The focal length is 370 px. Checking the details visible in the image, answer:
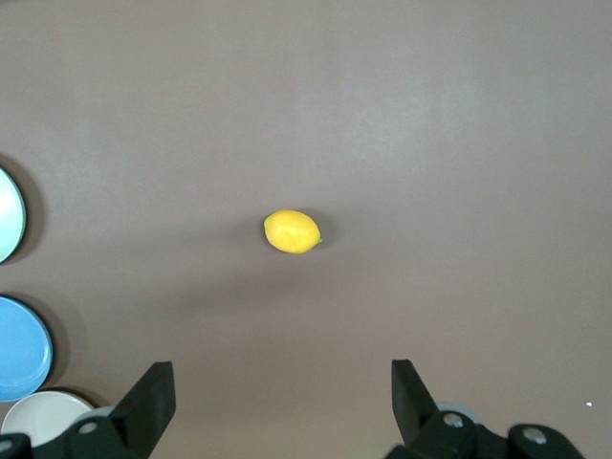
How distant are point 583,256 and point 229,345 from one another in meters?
0.585

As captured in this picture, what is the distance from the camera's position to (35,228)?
617 millimetres

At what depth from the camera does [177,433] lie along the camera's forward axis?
0.666 meters

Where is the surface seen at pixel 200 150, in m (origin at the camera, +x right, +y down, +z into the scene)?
(-0.169, -0.126, 0.577)

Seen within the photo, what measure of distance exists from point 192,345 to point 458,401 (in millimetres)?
462

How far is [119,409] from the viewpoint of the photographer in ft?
0.374

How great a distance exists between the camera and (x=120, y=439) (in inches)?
4.03

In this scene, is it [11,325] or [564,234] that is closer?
[564,234]

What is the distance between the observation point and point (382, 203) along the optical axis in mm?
572

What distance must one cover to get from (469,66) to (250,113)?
329mm

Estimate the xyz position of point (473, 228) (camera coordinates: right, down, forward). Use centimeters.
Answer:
(25.6, -0.5, 57.0)

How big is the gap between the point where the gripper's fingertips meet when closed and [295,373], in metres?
0.502

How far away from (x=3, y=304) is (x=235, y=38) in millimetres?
592

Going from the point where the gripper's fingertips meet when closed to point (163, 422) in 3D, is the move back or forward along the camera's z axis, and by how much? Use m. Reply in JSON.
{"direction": "back", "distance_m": 0.026}

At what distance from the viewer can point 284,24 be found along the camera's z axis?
21.15 inches

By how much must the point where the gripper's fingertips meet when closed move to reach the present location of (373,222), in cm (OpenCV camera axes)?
(11.2, -7.3, 41.5)

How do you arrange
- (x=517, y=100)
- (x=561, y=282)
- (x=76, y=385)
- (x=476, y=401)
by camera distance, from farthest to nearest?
(x=76, y=385) > (x=476, y=401) > (x=561, y=282) > (x=517, y=100)

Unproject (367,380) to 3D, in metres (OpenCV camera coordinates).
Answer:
(0.100, 0.253, 0.624)

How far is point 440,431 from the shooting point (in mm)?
99

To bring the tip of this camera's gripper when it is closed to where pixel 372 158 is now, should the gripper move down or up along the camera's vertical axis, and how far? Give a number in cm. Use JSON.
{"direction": "up", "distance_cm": 17.0}

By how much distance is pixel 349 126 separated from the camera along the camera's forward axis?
556 millimetres

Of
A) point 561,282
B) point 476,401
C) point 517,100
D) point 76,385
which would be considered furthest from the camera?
point 76,385

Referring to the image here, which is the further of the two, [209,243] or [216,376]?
[216,376]

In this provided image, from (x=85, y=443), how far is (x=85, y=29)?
65.0cm

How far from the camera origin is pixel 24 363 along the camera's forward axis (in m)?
0.651

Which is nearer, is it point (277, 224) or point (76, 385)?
point (277, 224)

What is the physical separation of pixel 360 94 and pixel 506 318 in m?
0.423
